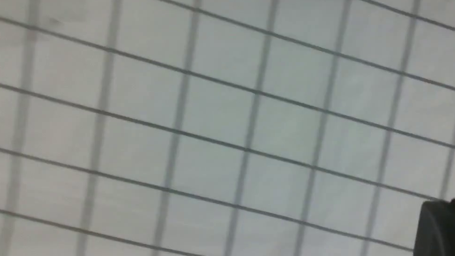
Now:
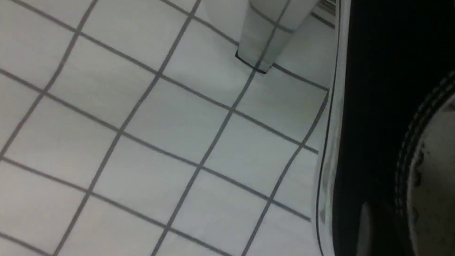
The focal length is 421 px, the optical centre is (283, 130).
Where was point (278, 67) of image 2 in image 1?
out of view
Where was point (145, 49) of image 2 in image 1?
out of view
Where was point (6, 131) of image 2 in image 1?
out of view
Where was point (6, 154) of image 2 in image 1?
out of view
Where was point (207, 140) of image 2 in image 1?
out of view
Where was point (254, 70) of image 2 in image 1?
out of view
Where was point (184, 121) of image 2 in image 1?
out of view
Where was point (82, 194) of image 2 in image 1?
out of view
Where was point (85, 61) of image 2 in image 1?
out of view
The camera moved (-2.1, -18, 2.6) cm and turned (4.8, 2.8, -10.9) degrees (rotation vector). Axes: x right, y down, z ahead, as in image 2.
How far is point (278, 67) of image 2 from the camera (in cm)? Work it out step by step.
Same point in image 1: out of view, so can't triangulate
Depth ≈ 26.0 cm
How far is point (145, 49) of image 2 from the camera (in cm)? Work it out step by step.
Same point in image 1: out of view, so can't triangulate
Depth ≈ 24.5 cm
